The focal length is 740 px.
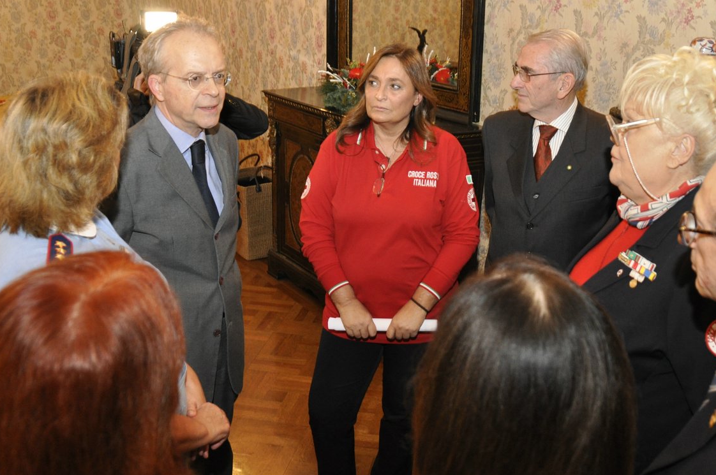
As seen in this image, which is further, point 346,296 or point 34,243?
point 346,296

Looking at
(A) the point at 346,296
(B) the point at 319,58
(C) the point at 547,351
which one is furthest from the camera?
(B) the point at 319,58

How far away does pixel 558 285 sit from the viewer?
1.04 m

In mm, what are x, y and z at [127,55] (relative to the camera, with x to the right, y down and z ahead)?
(-1804, -1432, 5926)

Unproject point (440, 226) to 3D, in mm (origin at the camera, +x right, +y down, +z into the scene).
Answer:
(302, -40, 2692)

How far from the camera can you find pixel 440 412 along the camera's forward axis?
1.03 metres

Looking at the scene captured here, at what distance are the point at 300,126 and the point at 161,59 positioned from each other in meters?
2.49

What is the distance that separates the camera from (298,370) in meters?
4.19

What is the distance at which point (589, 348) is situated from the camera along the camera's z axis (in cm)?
100

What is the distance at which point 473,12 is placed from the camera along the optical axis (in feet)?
13.7

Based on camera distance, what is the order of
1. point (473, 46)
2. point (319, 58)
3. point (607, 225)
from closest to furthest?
point (607, 225) → point (473, 46) → point (319, 58)

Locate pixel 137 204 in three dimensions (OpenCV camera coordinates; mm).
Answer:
(-679, -100, 2324)

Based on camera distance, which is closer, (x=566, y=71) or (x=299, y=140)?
(x=566, y=71)

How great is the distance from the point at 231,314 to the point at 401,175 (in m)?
0.76

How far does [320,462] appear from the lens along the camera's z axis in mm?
2753

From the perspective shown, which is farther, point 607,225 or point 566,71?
point 566,71

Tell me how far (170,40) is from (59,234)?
0.95 metres

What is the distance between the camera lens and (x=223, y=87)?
8.27 feet

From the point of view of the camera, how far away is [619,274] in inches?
73.3

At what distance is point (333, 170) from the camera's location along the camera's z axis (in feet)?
8.72

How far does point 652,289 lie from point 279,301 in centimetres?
364

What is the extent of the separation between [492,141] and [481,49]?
1.39 metres

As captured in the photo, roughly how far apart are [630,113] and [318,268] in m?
1.24
